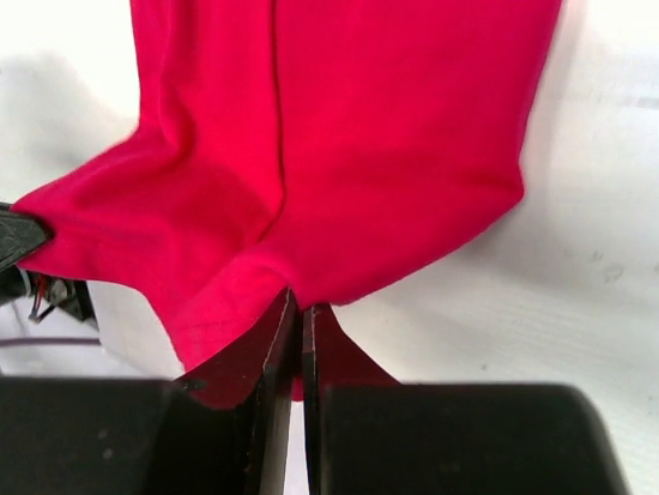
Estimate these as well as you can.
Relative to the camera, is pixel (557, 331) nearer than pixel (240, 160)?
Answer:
Yes.
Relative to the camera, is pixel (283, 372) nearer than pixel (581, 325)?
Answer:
Yes.
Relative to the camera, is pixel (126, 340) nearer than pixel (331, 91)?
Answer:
No.
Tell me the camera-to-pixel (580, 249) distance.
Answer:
0.163 m.
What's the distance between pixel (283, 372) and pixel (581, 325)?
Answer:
0.135 m.
